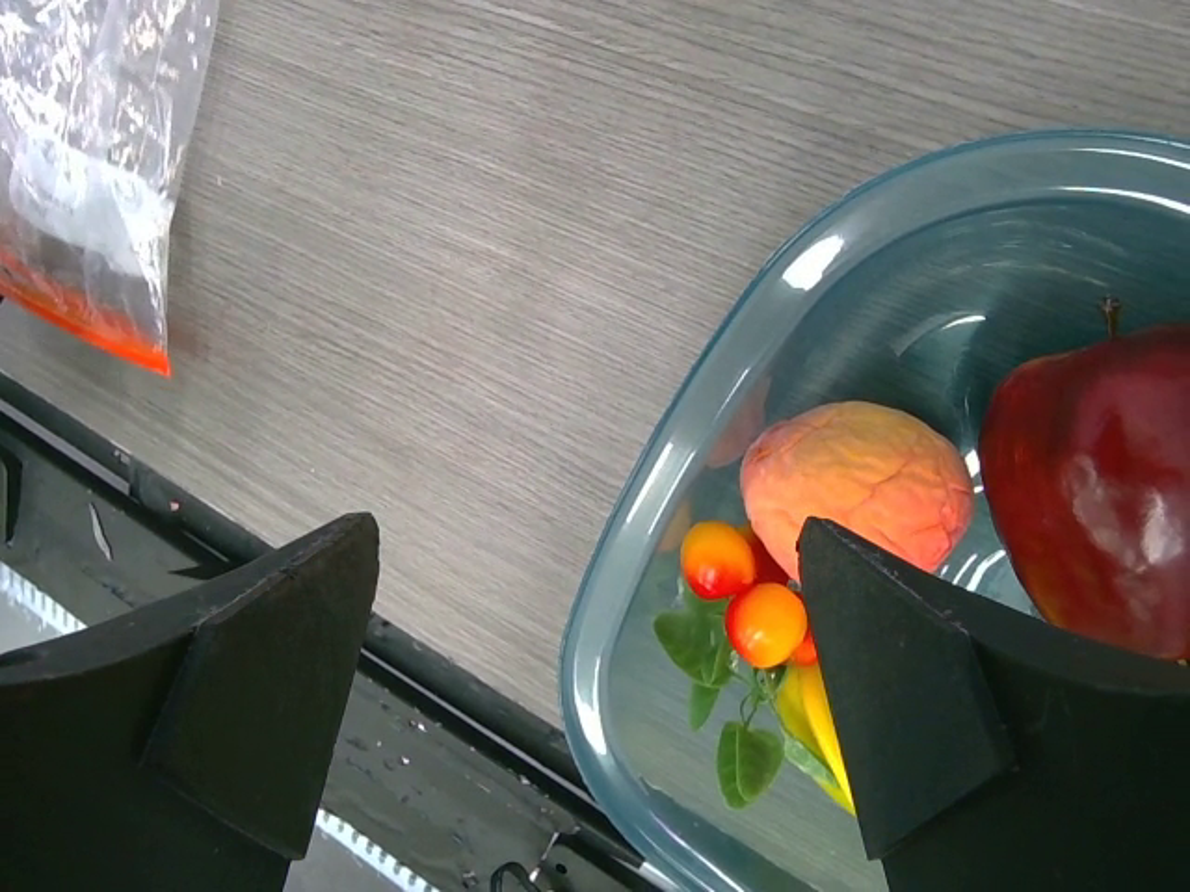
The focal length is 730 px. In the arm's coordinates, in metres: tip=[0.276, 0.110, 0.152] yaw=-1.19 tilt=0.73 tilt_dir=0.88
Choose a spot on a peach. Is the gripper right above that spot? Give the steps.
Peach: pixel (861, 465)
Spot straight below the gripper: (670, 464)
Offset right in the image ≈ 0.048 m
Offset up in the image ≈ -0.001 m
Image right, in the arm's axes = (cos(yaw), sin(yaw)) = (cos(-1.19), sin(-1.19)) = (0.372, -0.928)
Image up, in the arm's axes = (-sin(yaw), cos(yaw)) = (0.928, 0.372)
Move = offset right × image right + offset up × image up = 0.048 × (0.372, -0.928) + (-0.001) × (0.928, 0.372) = (0.017, -0.045) m
New position = tip + move = (0.276, 0.110) + (0.017, -0.045) = (0.293, 0.065) m
Distance to move = √(0.017² + (-0.045)²) = 0.048 m
Lined up (within 0.02 m)? 0.048 ≥ 0.02, so no
